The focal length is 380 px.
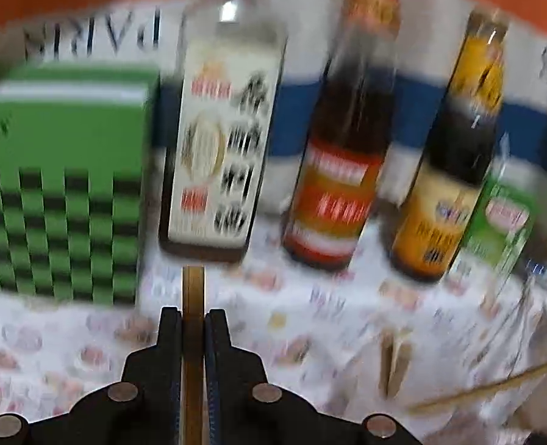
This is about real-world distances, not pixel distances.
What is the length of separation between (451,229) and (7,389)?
1.401 feet

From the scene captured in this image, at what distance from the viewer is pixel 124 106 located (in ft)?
0.53

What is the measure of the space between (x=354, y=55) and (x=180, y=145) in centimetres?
13.8

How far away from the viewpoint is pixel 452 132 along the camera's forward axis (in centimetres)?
27.5

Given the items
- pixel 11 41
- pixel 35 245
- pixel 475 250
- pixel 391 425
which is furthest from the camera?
pixel 475 250

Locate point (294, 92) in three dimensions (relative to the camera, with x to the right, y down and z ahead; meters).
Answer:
(0.018, -0.094, 0.263)

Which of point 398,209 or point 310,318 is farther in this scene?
point 398,209

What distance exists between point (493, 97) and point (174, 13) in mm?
267

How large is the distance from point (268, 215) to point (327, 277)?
96 mm

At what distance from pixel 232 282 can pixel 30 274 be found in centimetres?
14.1

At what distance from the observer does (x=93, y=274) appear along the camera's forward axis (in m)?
0.20

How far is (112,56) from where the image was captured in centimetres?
26.8

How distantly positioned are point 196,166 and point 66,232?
95mm

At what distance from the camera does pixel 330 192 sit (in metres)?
0.28

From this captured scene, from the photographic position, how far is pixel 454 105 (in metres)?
0.27

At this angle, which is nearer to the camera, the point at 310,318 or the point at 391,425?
the point at 391,425

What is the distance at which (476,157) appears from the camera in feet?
0.90

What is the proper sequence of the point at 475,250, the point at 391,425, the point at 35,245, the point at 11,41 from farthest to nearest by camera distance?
the point at 475,250, the point at 11,41, the point at 35,245, the point at 391,425

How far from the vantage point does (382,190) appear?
0.33m

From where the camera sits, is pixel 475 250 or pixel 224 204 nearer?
pixel 224 204

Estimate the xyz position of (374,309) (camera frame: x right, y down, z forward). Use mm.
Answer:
(86, 71, 301)

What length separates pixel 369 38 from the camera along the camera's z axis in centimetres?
23.6

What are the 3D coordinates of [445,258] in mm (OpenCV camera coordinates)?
(158, 31, 314)
